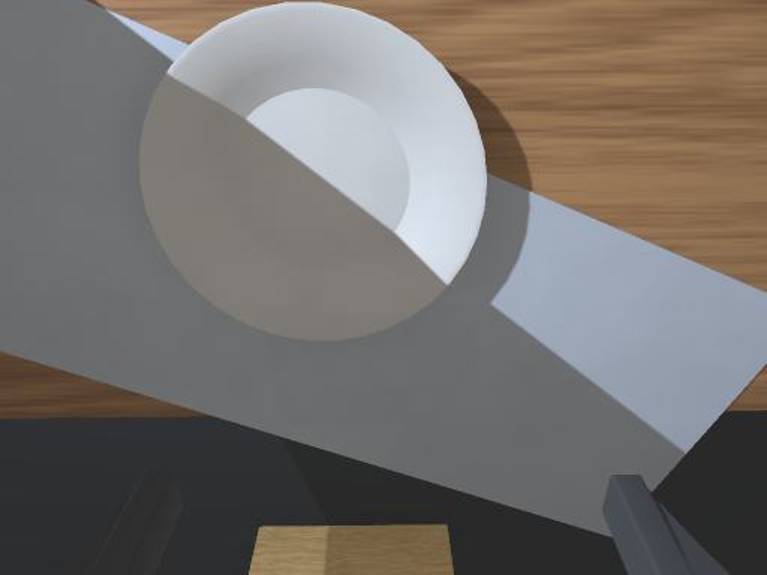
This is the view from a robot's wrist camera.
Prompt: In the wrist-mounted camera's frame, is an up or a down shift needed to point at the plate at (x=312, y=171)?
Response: Up.

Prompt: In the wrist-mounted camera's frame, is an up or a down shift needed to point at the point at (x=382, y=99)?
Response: Up.

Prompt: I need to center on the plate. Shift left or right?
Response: Left.

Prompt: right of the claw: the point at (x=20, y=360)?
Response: No.

